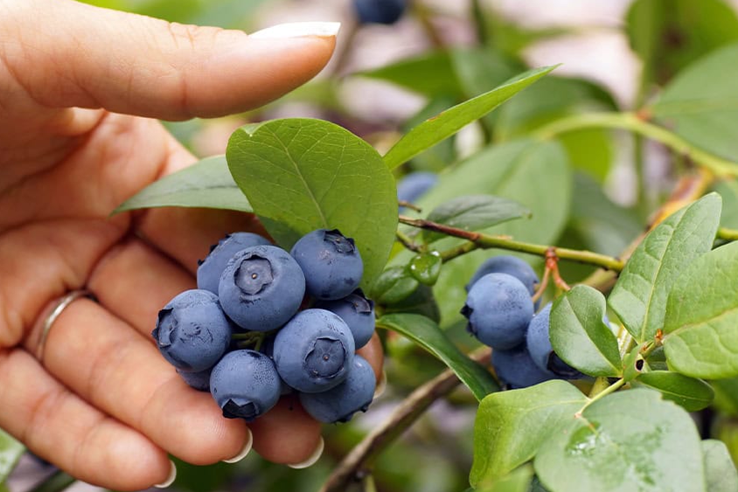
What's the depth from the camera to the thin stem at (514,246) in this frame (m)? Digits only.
0.243

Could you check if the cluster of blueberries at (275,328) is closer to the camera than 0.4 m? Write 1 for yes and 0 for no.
1

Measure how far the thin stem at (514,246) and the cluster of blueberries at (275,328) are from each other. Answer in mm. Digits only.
51

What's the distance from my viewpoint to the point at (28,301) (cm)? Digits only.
30.5

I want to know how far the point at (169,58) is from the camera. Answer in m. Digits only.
0.245

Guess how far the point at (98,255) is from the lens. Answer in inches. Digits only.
12.1

